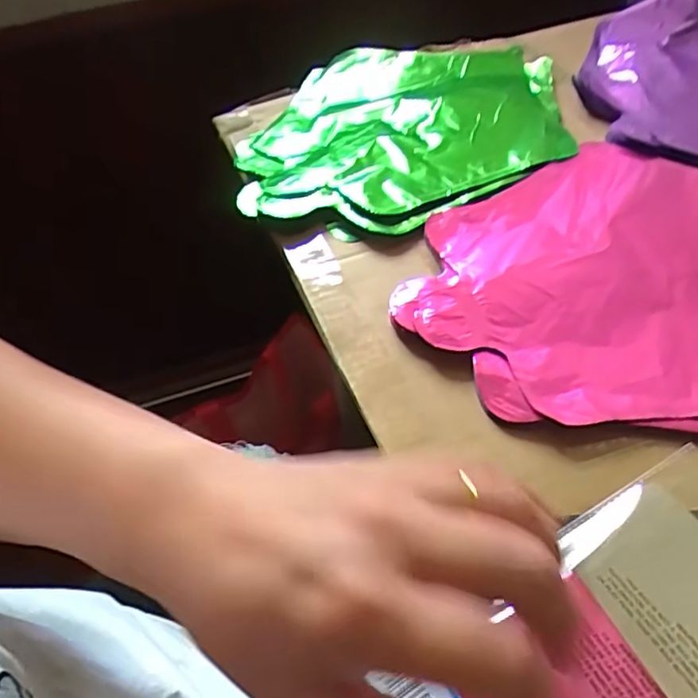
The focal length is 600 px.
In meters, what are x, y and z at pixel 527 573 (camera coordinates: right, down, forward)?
(0.047, 0.059, 0.159)

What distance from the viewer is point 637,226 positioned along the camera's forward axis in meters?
0.382

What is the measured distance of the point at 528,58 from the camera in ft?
1.855

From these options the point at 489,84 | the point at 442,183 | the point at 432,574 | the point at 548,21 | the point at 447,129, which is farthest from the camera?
the point at 548,21

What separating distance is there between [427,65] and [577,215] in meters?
0.256

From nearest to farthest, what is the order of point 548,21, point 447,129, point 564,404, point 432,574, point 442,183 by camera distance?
point 432,574
point 564,404
point 442,183
point 447,129
point 548,21

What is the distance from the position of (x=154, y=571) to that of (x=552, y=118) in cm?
45.3

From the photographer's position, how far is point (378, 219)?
0.399 m

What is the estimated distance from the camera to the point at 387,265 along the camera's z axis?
0.382m

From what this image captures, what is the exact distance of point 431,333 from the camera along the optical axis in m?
0.329

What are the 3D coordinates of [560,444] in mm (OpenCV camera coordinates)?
(104, 46, 294)

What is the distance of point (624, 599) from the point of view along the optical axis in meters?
0.230

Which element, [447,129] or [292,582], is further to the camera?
[447,129]

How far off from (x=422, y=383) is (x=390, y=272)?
0.298 feet

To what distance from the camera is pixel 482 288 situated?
349 millimetres

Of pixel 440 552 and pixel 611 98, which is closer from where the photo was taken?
pixel 440 552

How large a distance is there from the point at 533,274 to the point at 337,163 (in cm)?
18.4

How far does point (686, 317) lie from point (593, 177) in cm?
13.6

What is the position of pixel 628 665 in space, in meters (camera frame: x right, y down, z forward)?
(0.100, 0.113, 0.215)

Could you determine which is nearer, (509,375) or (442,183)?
(509,375)

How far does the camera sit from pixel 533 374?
31.0 centimetres

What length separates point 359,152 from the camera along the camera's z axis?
0.475 meters

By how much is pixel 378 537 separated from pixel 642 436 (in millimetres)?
183
